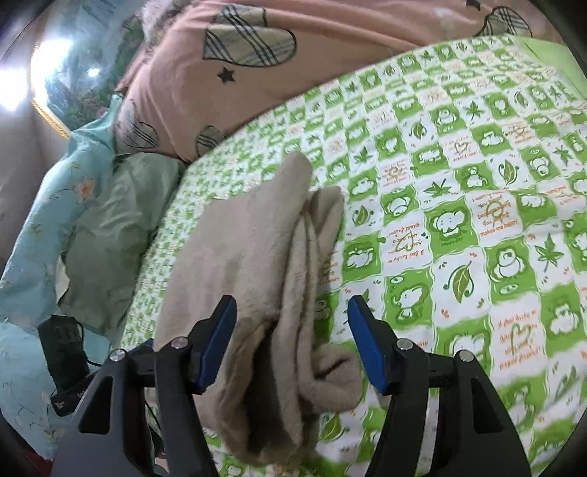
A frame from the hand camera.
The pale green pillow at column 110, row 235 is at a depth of forty-nine centimetres.
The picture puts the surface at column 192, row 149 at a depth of fifty-nine centimetres.
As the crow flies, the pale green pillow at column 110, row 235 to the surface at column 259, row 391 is sixty-two centimetres.
